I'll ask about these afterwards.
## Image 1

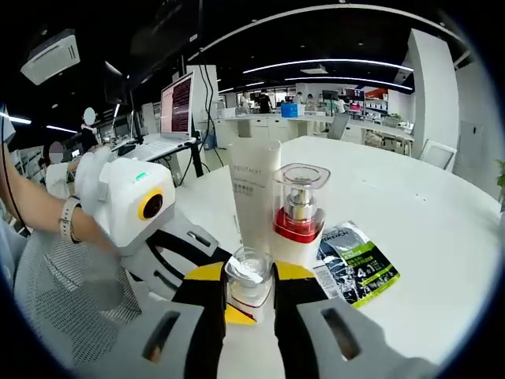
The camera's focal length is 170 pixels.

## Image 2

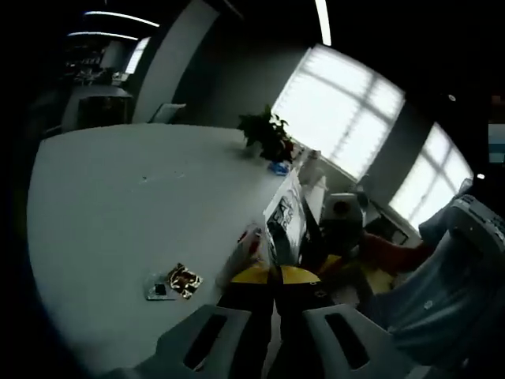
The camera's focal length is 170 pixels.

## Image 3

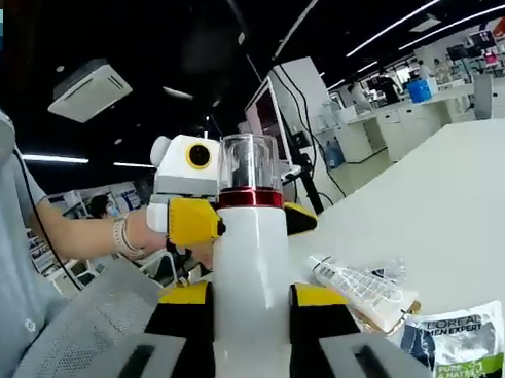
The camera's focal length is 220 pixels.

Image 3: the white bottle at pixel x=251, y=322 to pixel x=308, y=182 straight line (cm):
65
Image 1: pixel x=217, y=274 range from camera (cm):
9
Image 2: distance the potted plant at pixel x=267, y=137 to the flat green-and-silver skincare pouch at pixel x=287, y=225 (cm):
102
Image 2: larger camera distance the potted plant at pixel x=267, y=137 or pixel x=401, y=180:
pixel x=401, y=180
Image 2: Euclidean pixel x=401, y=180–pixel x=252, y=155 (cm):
228
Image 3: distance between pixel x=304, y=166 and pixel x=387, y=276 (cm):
42
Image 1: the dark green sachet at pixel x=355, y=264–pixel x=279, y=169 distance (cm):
20
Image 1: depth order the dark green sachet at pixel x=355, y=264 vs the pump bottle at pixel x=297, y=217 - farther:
dark green sachet
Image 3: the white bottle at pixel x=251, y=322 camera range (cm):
8
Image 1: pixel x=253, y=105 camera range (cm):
460
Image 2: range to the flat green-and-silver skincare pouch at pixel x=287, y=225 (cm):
14
